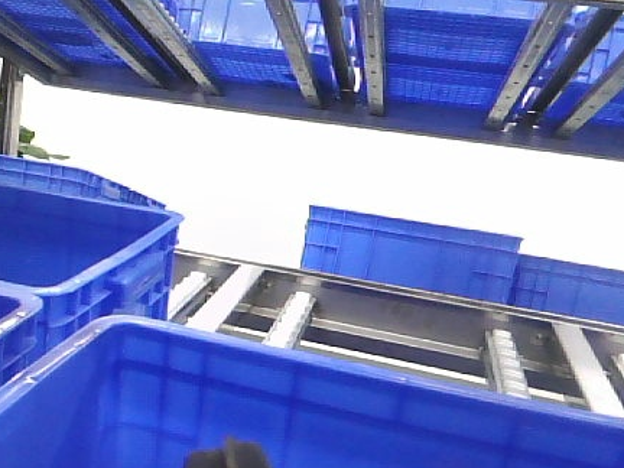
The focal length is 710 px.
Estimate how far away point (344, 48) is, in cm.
115.5
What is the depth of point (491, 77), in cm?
114.4
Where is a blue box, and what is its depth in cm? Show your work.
Location: (348, 243)
Opposite edges: (305, 237), (513, 270)
Span in pixels = sqrt((513 - 305)^2 + (270 - 237)^2) = 211 px
Actual span ≈ 31.1 cm
Distance = focal length * actual span / span in pixels = 710 * 31.1 / 211 = 104.6 cm
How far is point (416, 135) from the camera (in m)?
1.34
